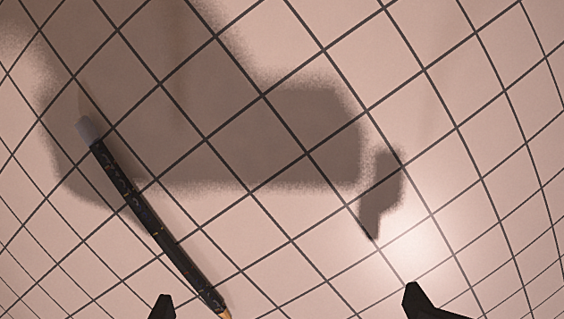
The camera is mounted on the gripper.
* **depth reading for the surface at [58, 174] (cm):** 15.0
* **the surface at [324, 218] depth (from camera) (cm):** 15.5
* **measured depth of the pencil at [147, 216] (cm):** 14.9
